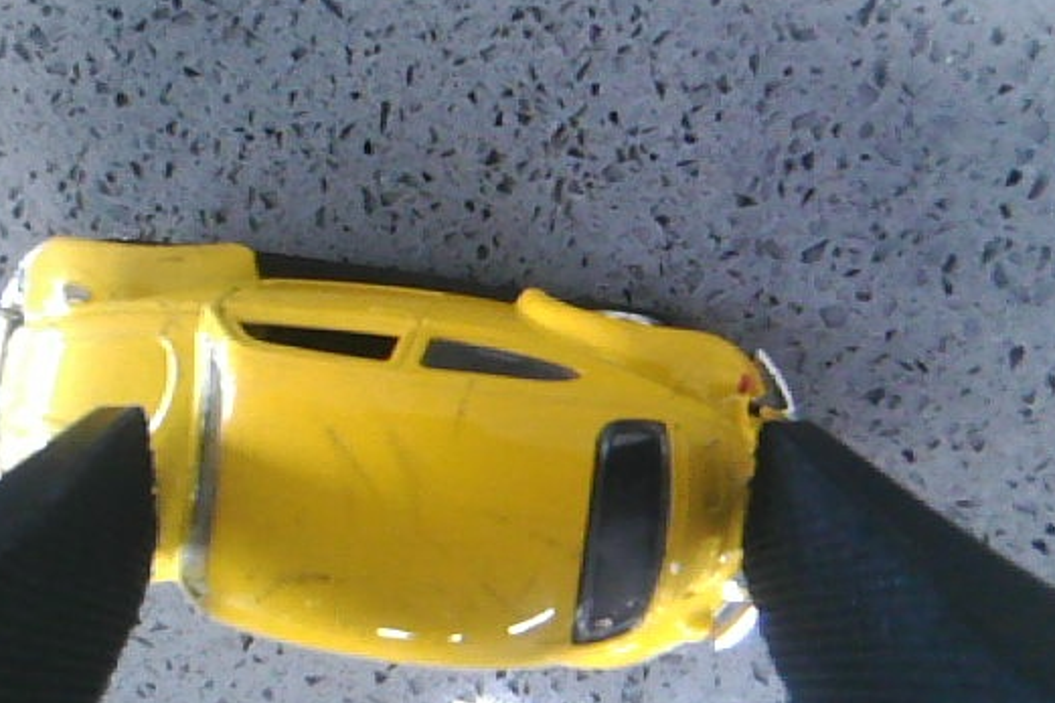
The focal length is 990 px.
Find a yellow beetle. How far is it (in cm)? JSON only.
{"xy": [412, 475], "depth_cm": 10.9}
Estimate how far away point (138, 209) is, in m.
0.154
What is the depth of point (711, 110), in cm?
14.0
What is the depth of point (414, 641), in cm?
11.0
